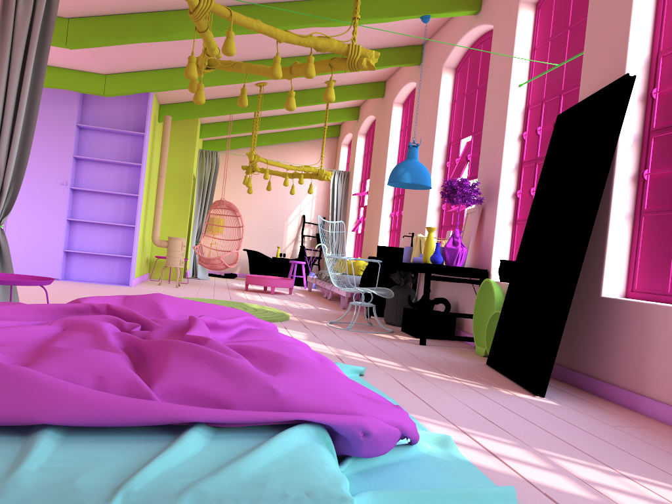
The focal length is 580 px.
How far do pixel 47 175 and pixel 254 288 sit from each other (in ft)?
13.9

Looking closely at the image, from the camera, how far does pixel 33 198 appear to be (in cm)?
852

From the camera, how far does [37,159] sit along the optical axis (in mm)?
8525

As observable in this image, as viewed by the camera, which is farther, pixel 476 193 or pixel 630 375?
pixel 476 193

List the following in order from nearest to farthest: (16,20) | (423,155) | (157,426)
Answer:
1. (157,426)
2. (16,20)
3. (423,155)

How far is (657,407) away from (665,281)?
88 centimetres

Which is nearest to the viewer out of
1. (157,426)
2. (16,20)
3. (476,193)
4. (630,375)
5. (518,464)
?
(157,426)

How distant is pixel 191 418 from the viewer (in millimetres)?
1674

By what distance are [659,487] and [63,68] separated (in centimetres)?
819

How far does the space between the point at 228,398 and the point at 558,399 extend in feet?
9.17

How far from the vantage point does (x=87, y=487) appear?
136 centimetres

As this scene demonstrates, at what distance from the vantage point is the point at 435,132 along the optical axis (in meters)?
7.96

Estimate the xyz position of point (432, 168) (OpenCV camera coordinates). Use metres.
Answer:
(1.32, -1.23, 7.96)

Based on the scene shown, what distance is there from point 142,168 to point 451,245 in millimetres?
5136

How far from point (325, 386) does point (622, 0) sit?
3.95 m

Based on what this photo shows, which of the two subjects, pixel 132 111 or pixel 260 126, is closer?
pixel 132 111

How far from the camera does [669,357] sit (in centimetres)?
353

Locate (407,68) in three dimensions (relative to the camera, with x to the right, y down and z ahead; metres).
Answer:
(1.17, -3.13, 9.57)

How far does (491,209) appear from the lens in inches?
239

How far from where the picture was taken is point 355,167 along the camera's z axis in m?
12.8

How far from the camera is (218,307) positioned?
318cm

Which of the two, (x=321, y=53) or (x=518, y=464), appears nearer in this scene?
(x=518, y=464)

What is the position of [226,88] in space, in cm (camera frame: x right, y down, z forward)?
(-182, -282, 966)
